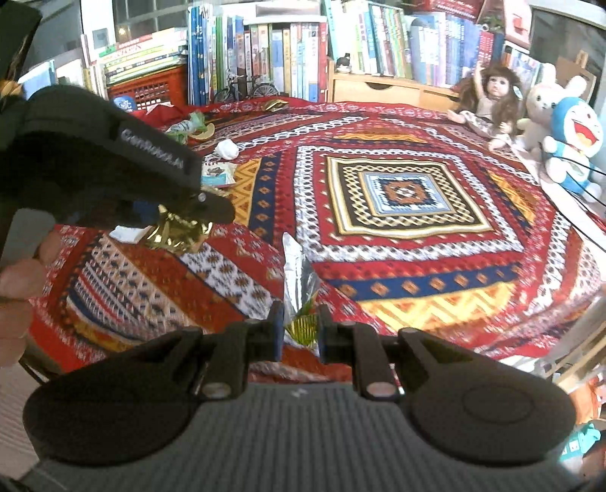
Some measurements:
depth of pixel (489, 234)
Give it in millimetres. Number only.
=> 328
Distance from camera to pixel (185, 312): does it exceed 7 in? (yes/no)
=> yes
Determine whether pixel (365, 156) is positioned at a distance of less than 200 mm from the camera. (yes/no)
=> no
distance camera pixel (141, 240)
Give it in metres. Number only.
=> 0.312
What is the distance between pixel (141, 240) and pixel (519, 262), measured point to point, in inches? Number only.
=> 19.3
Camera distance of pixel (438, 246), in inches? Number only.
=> 12.2
